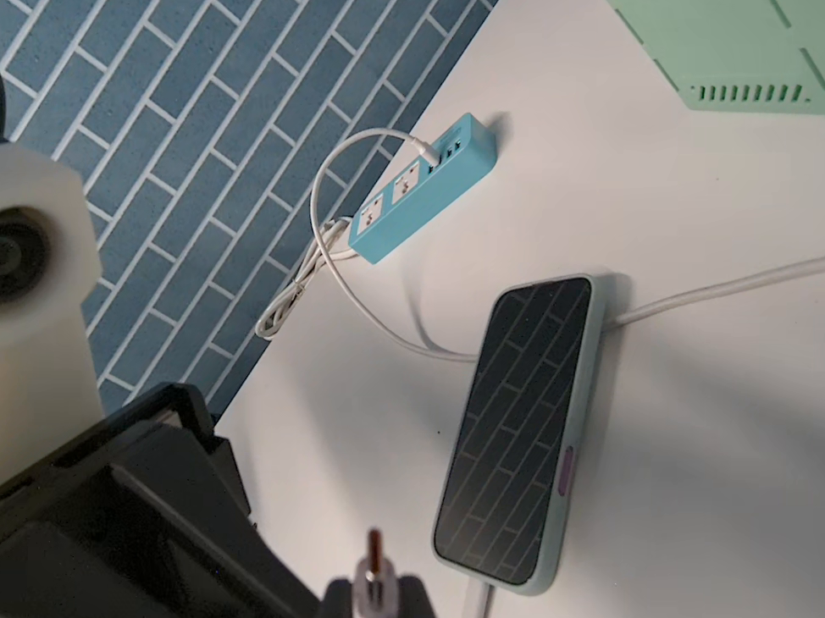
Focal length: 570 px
How far are you from the blue power strip? Measure from the fingertips. Roughly is fine. Reply in plain English.
The blue power strip is 41 cm away.
